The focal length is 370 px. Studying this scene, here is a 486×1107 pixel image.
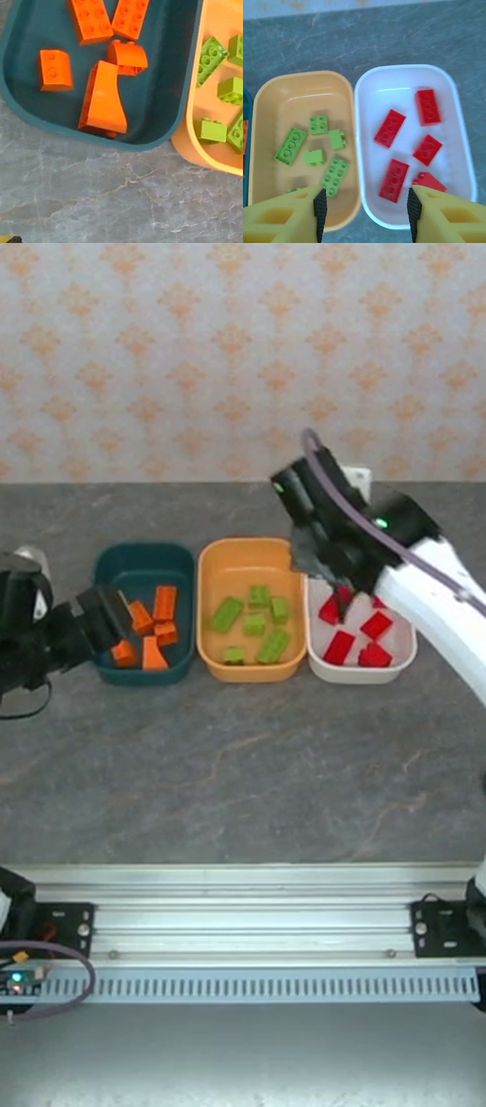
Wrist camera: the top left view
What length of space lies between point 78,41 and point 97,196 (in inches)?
6.11

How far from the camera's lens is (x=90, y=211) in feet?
1.200

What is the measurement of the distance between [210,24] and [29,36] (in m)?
0.216

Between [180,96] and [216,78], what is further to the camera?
[216,78]

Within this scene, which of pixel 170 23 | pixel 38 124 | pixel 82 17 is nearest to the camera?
pixel 38 124

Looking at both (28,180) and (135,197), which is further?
(135,197)

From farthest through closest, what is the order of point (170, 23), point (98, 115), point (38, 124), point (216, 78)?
point (216, 78), point (170, 23), point (98, 115), point (38, 124)

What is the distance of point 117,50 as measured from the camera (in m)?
0.371

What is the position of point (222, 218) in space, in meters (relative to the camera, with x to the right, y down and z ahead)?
(0.116, 0.111, 0.415)

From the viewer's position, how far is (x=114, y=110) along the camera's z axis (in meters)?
0.354

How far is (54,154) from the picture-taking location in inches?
14.34

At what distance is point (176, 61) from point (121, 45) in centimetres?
5.7

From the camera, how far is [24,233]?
343 millimetres

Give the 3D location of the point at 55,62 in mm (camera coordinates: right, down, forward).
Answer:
(-58, -53, 347)

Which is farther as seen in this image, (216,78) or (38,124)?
(216,78)

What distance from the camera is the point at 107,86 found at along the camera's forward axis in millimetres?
356

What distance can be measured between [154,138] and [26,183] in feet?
0.396

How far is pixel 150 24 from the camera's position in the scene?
1.383 feet

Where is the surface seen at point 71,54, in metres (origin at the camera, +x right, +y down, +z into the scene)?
(-0.049, -0.067, 0.384)

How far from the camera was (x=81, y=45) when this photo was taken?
1.278ft

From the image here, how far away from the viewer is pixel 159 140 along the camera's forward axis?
12.95 inches

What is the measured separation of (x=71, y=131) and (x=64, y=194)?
0.084 metres

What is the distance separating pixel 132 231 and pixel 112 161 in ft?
0.239
